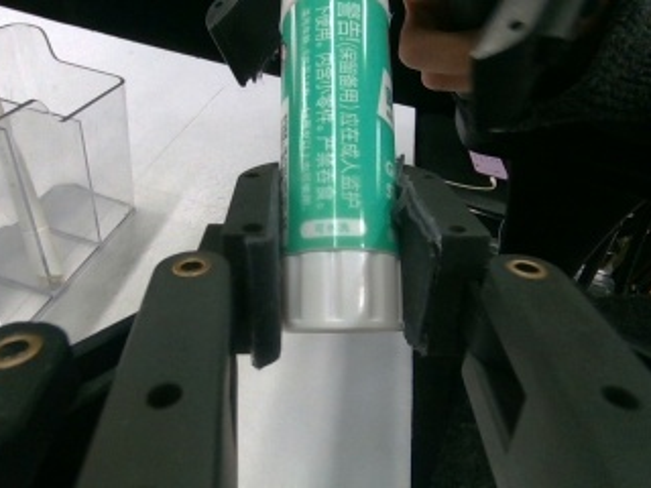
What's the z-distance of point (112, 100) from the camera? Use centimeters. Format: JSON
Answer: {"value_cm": 22.0}
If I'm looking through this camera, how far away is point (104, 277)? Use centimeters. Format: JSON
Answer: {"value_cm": 23.7}
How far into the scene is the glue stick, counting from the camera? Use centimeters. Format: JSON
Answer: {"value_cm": 8.8}
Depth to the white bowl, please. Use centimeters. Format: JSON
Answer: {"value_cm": null}
